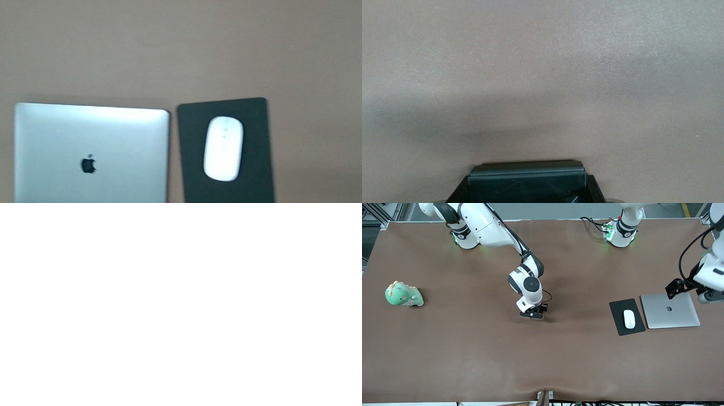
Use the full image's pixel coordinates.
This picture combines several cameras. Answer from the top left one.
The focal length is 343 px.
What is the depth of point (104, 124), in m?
0.632
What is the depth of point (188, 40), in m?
0.613
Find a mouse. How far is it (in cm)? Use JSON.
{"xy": [223, 147], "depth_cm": 59.0}
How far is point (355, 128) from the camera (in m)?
0.579
